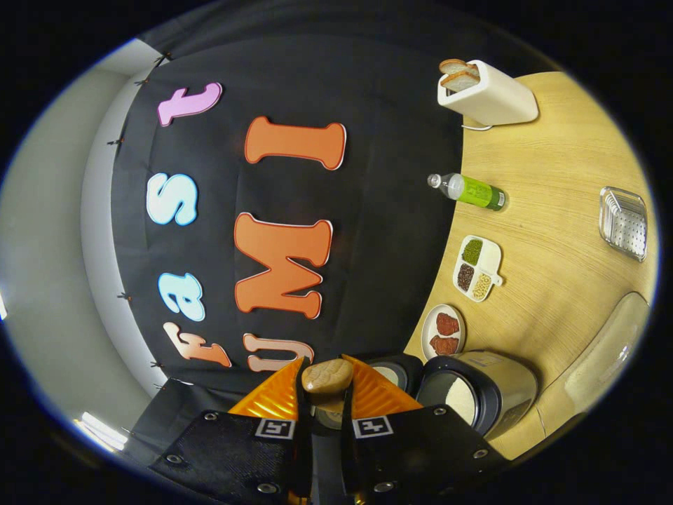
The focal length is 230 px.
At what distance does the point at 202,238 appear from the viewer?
0.657 meters

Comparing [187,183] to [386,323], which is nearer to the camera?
[187,183]

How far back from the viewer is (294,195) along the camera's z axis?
0.639 meters

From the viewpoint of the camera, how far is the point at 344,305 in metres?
0.778

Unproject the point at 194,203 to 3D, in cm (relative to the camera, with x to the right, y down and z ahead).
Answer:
(-46.3, -19.0, 61.4)

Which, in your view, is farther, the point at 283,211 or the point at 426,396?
the point at 283,211

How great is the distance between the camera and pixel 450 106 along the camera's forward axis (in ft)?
1.206

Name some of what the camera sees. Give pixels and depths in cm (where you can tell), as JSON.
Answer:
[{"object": "clear box", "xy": [602, 353]}, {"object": "spoon", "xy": [327, 375], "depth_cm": 10.2}, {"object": "cooker", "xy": [479, 396]}, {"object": "plate", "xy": [444, 330], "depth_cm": 59.8}, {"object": "bottle", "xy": [470, 191], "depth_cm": 39.8}, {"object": "holder", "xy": [624, 223]}]

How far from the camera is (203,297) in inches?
28.73

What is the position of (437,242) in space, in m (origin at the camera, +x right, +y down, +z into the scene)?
(0.352, -0.041, 0.722)

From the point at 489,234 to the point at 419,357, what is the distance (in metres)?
0.578

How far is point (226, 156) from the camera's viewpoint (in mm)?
575

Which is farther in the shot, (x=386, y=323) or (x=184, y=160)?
(x=386, y=323)

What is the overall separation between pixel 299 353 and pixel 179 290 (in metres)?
0.588

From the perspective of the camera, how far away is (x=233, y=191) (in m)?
0.618

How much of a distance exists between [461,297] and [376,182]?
1.538ft

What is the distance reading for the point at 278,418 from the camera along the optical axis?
68 mm

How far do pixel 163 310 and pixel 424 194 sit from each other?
1.163 metres
